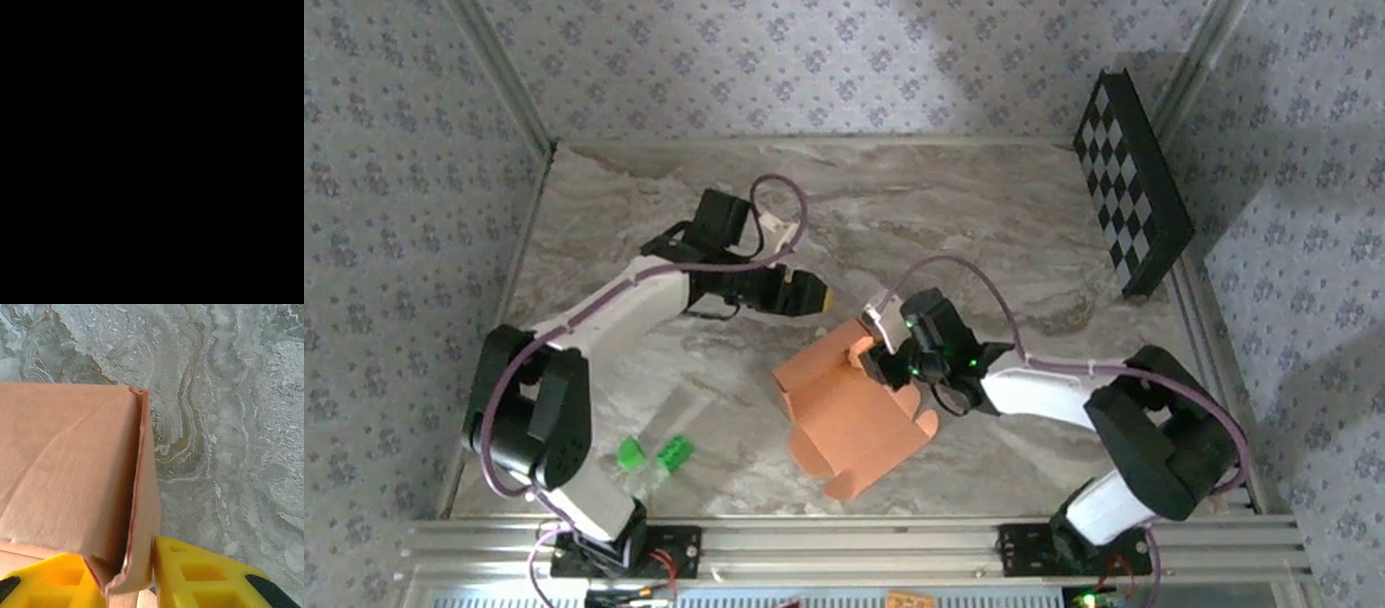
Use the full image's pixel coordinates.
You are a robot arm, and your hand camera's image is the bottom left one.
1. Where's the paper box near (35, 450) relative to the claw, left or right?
left
